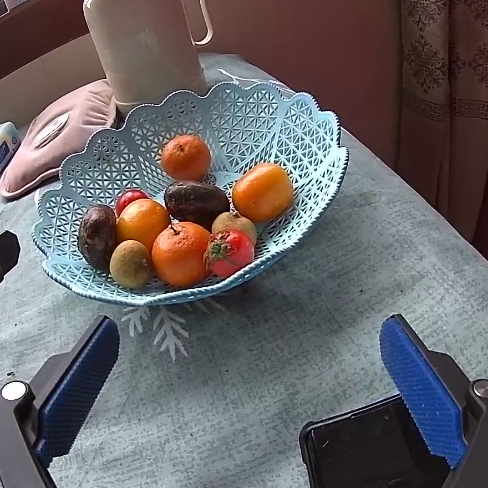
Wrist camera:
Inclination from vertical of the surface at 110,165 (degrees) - 35 degrees
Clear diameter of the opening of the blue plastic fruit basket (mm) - 206 millimeters
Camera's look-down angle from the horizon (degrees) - 45 degrees
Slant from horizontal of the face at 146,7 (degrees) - 88 degrees
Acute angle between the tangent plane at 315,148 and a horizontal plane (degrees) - 51 degrees
